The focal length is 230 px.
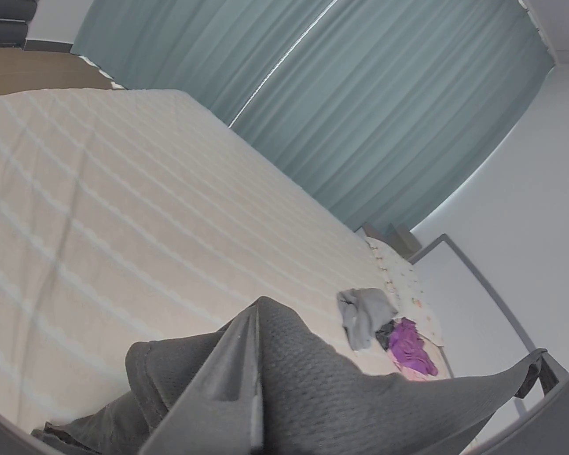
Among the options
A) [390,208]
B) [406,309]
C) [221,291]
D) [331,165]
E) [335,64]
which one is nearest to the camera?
[221,291]

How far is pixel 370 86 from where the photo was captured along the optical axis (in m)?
1.297

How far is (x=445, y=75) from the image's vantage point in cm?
120.2

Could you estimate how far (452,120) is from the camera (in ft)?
4.511

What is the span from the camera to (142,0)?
0.943m

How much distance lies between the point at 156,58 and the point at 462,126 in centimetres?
236.0

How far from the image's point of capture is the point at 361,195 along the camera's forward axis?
172.8 cm

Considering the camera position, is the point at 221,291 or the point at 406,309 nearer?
the point at 221,291

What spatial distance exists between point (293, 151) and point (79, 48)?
2057mm

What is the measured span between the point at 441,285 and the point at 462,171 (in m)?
0.971

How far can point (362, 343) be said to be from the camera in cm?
59.2

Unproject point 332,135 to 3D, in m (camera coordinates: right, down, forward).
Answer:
(0.337, -0.628, 1.488)

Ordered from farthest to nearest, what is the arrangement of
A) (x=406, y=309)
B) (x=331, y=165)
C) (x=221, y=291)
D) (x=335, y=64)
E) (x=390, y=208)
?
(x=390, y=208) > (x=331, y=165) > (x=335, y=64) > (x=406, y=309) > (x=221, y=291)

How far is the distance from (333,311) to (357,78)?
1.399 metres

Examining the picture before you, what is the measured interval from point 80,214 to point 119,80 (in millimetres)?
1741

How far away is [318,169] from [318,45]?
0.853 metres

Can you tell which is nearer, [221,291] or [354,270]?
[221,291]

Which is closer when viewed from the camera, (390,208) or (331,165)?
(331,165)

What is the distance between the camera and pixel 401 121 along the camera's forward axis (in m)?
1.406

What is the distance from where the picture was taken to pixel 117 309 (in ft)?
0.880

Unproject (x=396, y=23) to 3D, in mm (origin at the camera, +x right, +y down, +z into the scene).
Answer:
(771, -1297, 1049)

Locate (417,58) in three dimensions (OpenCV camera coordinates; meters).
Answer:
(0.933, -1.101, 1.166)

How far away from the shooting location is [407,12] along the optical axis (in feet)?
3.275
